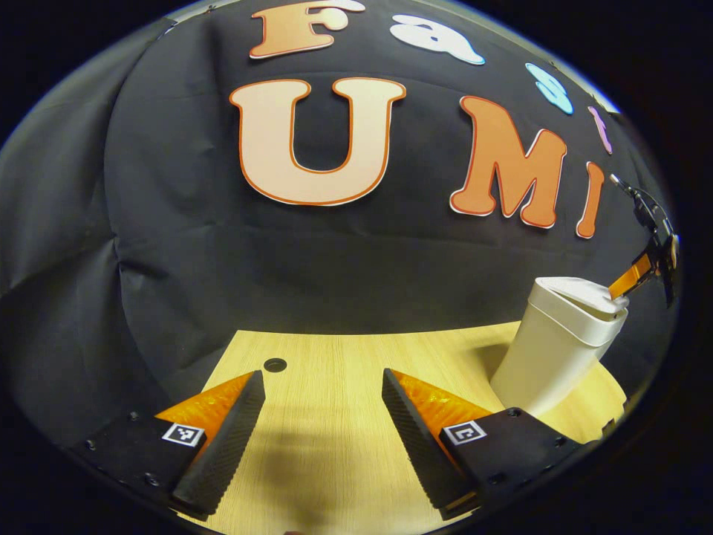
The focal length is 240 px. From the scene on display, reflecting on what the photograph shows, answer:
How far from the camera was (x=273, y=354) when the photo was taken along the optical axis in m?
0.552

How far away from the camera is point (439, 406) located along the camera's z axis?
0.098m

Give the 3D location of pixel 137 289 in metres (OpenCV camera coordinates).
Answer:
(-0.453, 0.051, 0.337)

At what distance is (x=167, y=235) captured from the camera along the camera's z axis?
1.261 feet

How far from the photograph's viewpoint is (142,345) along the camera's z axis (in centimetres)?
34.1

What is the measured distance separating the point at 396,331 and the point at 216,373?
1.642ft

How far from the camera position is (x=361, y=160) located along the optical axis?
41.8 cm

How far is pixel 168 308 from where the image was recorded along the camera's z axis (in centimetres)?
41.7

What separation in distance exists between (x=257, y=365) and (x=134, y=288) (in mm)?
360

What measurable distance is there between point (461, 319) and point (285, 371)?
20.13 inches

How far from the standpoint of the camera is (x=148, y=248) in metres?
0.349

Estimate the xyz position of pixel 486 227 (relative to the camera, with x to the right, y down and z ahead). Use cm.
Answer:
(31.0, -10.8, 49.8)

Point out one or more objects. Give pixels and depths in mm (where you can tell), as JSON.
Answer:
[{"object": "pale wood-grain worktop", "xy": [330, 416], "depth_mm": 387}, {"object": "white desktop garbage bin", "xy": [553, 349]}]

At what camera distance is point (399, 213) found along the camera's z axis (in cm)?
47.7

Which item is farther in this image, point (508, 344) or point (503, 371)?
point (508, 344)

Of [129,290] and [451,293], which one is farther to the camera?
[451,293]

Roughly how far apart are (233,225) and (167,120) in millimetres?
329

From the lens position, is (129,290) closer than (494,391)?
Yes
